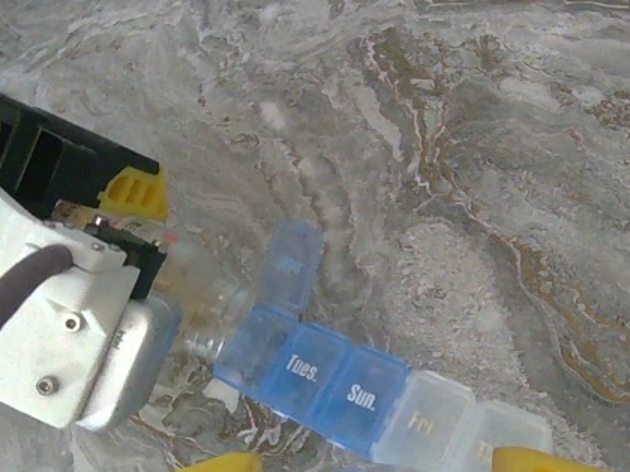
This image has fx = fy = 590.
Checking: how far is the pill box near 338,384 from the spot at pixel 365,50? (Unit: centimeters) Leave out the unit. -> 23.0
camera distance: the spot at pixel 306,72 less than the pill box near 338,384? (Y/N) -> N
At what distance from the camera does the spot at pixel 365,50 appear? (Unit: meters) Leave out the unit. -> 0.381
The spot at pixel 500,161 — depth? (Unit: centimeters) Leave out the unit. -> 29.2
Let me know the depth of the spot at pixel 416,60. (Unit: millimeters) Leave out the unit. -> 358
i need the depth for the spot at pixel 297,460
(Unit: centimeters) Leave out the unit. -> 24.7
